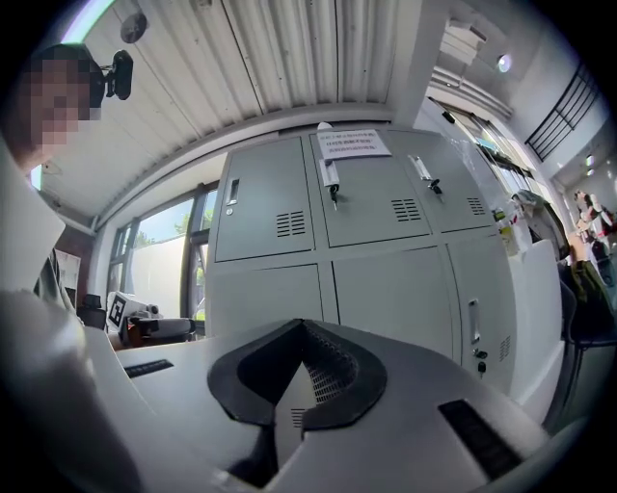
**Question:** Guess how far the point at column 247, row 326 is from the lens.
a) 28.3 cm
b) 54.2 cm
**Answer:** a) 28.3 cm

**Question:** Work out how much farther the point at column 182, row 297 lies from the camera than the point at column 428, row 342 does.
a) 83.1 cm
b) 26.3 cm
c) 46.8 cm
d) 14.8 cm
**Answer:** a) 83.1 cm

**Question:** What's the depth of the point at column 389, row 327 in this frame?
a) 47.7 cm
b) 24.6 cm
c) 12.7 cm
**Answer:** b) 24.6 cm

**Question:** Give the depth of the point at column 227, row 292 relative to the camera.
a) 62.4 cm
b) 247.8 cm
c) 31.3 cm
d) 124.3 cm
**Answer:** c) 31.3 cm

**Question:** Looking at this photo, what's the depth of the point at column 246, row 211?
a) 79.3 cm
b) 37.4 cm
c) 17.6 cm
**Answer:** b) 37.4 cm

